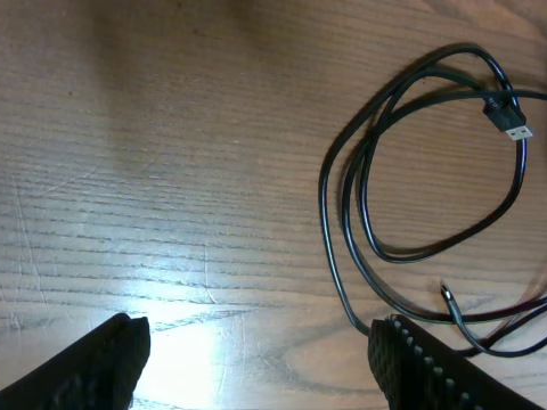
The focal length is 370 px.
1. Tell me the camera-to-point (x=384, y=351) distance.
96 mm
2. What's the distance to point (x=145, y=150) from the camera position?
177 mm
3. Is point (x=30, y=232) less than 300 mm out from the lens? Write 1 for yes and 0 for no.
1
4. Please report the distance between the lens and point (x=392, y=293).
254 mm
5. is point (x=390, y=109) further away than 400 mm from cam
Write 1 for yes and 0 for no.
0
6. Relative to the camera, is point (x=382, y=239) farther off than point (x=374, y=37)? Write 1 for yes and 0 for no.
1
